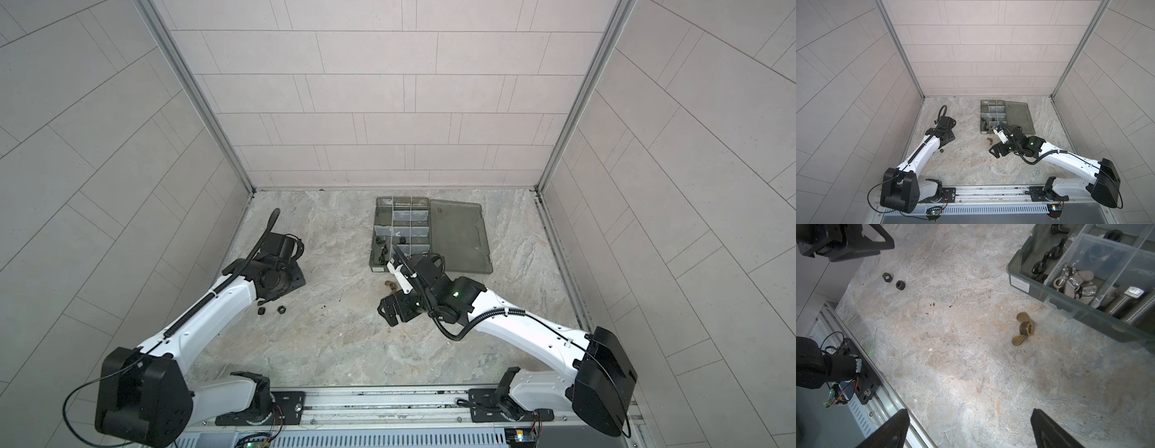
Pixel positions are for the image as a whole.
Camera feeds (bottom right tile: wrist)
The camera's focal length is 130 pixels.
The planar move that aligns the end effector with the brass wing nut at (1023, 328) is 9.3cm to the right and 1.2cm up.
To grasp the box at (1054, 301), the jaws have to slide right.
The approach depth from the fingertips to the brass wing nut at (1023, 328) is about 13.7cm.
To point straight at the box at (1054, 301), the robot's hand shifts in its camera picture up.
